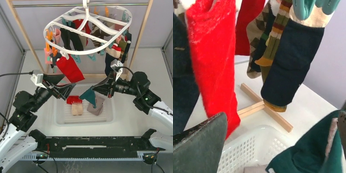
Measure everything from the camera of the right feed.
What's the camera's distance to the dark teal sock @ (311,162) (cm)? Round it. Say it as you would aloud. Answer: Twenty-two centimetres
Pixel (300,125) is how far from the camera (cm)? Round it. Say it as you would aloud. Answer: Sixty-eight centimetres
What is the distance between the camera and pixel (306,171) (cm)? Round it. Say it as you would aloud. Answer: Twenty-three centimetres
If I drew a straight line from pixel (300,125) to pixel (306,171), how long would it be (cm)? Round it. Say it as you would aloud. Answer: Forty-six centimetres
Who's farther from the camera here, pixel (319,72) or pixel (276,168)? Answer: Pixel (319,72)
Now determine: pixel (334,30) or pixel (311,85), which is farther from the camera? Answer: Pixel (311,85)
